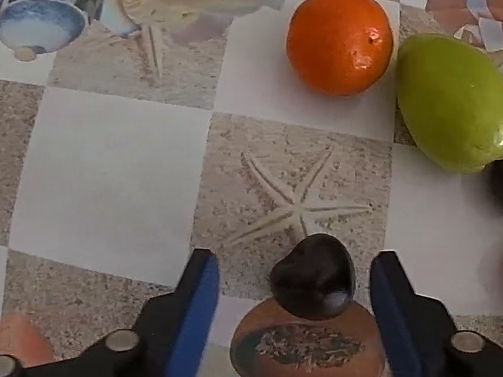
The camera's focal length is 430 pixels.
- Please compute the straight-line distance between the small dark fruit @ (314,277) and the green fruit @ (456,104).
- 0.068 m.
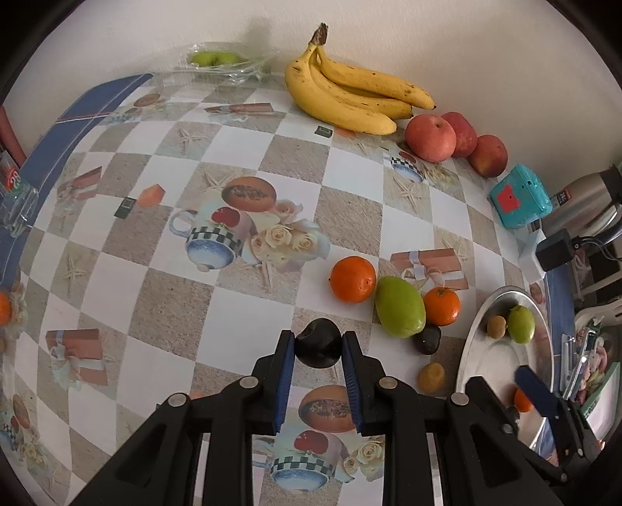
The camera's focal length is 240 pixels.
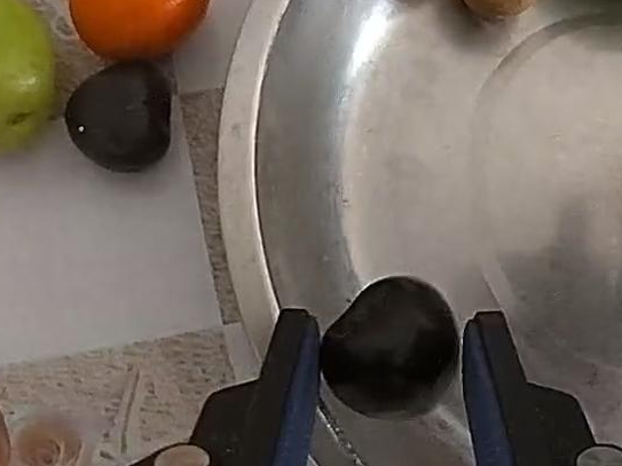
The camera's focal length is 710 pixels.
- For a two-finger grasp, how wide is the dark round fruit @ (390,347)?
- 0.023 m.
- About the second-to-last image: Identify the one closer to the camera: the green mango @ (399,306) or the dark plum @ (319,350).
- The dark plum.
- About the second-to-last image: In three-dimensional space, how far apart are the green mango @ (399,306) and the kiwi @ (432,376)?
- 0.070 m.
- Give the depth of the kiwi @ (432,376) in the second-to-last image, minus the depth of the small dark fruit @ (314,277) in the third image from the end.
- 0.049 m.
